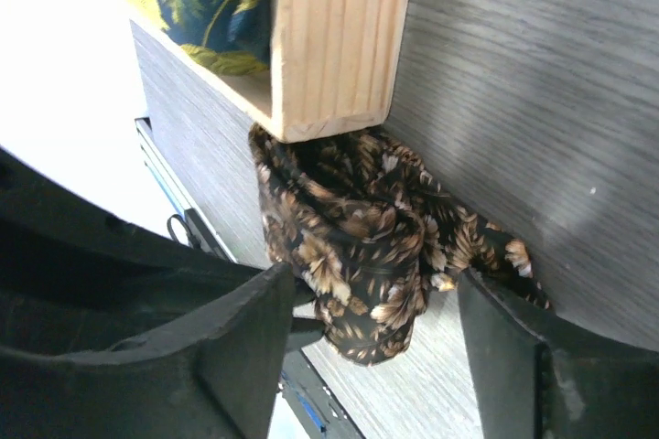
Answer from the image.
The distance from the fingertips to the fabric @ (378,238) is 2cm.
